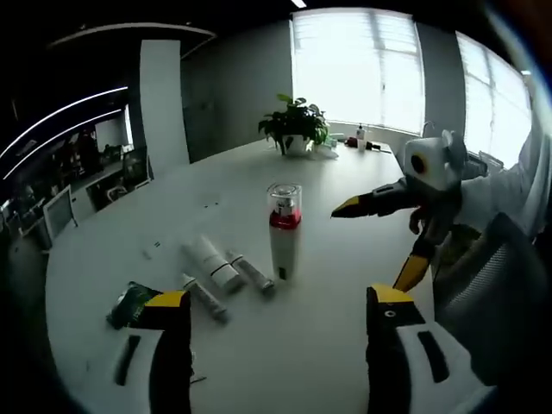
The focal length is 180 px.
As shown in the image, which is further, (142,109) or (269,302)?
(142,109)

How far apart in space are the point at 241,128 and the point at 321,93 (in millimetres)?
1410

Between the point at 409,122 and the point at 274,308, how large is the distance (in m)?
2.492

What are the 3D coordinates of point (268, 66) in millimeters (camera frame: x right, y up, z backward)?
(-161, 2083, -2110)

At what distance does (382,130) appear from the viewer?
1846 millimetres

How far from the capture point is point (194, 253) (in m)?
0.349

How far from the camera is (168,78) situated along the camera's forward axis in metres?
1.888

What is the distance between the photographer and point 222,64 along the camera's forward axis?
2.360 metres

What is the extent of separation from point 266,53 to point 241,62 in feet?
1.634

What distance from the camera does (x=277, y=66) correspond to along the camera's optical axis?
2.064 metres

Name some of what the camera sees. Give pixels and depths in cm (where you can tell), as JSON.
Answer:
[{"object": "pump bottle", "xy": [284, 230], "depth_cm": 23.1}, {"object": "thick white tube", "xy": [209, 260], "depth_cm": 30.3}, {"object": "potted plant", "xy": [296, 129], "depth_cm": 89.7}, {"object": "thin tube", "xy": [205, 297], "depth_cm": 23.3}, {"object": "long white table", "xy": [345, 328], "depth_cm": 20.5}, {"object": "white sleeve", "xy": [509, 194]}]

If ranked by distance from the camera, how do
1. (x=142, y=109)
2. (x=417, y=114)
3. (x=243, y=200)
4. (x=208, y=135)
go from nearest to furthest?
(x=243, y=200) < (x=417, y=114) < (x=142, y=109) < (x=208, y=135)

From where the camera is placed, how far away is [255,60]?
2130 mm

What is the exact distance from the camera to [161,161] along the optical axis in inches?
91.97

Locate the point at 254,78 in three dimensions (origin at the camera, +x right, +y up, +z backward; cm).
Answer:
(-38.0, 199.4, -228.0)

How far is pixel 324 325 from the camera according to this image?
214 mm

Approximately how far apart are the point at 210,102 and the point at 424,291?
3646 mm

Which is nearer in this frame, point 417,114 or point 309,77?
point 417,114
